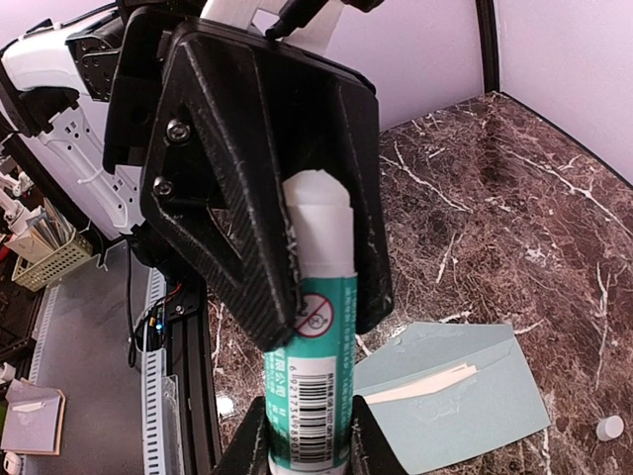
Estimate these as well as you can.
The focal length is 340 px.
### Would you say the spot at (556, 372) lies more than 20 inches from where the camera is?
no

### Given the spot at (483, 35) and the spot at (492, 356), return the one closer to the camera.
The spot at (492, 356) is closer.

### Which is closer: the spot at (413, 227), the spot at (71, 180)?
The spot at (413, 227) is the nearer one.

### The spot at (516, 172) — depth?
About 18.6 inches from the camera.

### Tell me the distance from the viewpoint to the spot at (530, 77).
21.4 inches, roughly.

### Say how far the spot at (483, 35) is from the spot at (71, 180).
Close to 37.5 inches.

